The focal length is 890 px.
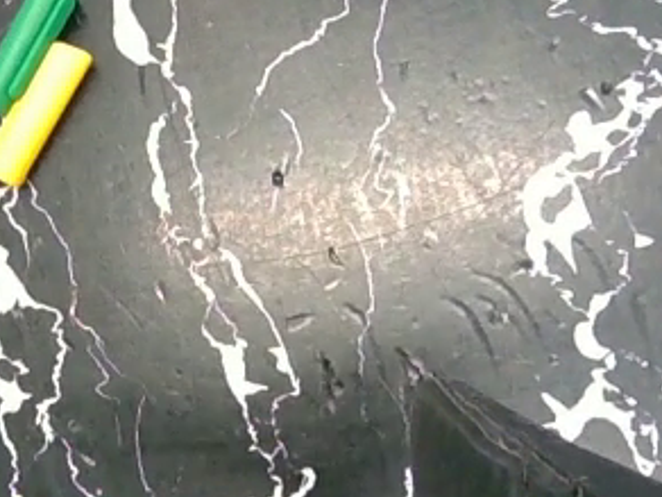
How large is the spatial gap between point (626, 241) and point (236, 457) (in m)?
0.12

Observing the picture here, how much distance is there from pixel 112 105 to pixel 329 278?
0.08 m

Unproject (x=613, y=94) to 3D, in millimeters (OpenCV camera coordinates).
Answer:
(71, -39, 243)

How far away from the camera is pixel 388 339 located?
240 mm

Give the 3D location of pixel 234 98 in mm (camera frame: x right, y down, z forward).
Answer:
(-27, -41, 245)

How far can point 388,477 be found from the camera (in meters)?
0.24

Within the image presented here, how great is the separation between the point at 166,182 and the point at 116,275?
0.03 m

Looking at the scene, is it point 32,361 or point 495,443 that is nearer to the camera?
point 495,443

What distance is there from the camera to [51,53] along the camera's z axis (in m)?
0.24

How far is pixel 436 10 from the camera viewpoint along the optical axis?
0.25 m

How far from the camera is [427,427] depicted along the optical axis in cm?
14.2

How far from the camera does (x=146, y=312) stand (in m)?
0.24

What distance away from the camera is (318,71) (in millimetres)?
245

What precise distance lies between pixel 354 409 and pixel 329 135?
7.3 centimetres

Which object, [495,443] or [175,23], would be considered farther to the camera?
[175,23]

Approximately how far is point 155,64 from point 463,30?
8.3 centimetres

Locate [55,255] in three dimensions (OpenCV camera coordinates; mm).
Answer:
(-77, 2, 243)

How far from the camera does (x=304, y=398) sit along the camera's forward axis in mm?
239

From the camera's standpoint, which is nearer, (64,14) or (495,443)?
(495,443)

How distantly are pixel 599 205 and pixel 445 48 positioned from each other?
0.186ft

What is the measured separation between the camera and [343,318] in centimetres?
24.0
